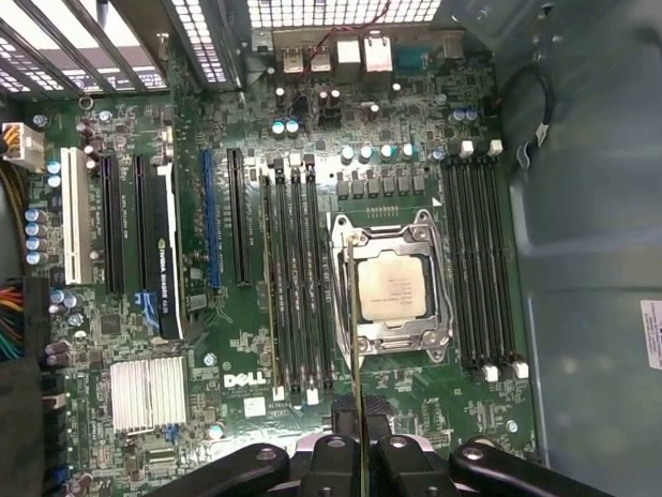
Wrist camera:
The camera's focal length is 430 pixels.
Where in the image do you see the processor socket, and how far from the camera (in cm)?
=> (x=394, y=287), 27.8 centimeters
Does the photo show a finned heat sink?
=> yes
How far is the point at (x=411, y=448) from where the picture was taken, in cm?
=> 11.3
